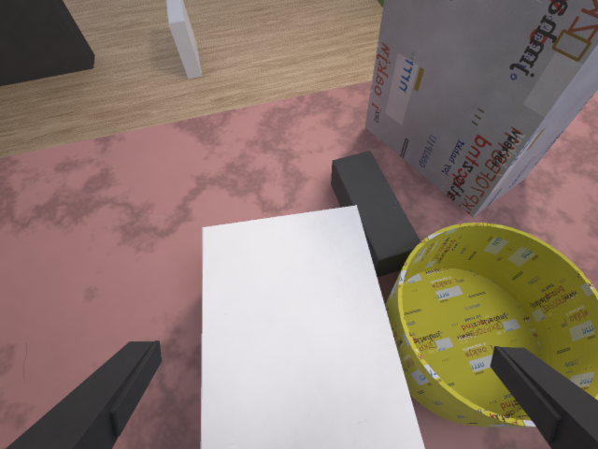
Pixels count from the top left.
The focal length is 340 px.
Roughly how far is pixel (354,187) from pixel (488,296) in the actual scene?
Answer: Approx. 139 mm
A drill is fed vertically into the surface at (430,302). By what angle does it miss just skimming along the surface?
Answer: Approx. 90°
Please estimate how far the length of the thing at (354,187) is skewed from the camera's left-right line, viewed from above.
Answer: Approx. 74°
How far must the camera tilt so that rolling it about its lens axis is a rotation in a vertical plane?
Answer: Approx. 58°
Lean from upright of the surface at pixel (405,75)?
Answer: Approx. 0°
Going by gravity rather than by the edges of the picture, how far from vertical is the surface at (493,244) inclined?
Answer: Approx. 1°
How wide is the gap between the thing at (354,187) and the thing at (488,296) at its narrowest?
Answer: Approx. 5 mm
